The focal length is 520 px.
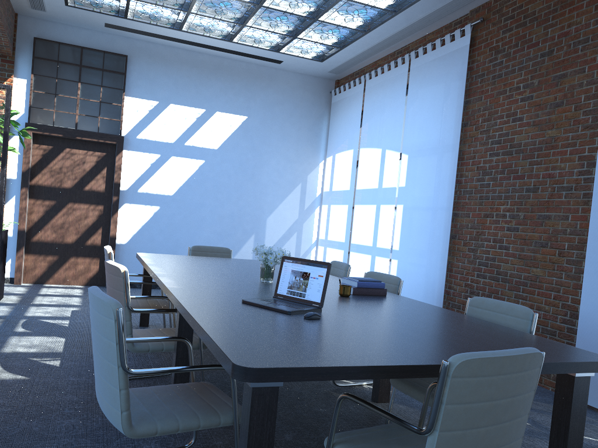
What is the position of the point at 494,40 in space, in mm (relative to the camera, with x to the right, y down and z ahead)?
(2156, -2249, 5695)

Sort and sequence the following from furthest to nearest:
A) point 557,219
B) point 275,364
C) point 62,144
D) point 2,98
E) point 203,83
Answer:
point 203,83
point 62,144
point 2,98
point 557,219
point 275,364

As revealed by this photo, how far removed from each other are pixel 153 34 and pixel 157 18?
1603 mm

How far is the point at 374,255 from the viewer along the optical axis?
7648 mm

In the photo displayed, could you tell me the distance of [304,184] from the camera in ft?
31.1

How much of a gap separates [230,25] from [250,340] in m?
6.36

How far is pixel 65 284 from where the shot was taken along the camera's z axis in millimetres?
8177

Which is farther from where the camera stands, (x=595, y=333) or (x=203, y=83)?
(x=203, y=83)

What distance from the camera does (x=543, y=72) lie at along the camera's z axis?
5.03 m

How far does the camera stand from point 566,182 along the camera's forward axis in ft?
15.4

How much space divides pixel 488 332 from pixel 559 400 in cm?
48

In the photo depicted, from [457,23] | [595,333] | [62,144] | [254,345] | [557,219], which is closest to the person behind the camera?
[254,345]

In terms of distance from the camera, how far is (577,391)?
238 centimetres

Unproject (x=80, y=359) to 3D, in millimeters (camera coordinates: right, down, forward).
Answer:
(-1827, 964, 4334)

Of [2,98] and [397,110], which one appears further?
[397,110]

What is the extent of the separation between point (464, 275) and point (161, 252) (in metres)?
5.00

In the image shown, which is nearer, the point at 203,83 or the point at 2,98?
the point at 2,98

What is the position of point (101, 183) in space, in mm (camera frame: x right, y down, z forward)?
(-3151, -979, 8272)

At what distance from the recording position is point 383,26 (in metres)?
6.84

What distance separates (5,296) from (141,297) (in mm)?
3948

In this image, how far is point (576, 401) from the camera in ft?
7.80

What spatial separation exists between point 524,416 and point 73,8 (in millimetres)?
7681

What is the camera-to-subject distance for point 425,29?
680 cm
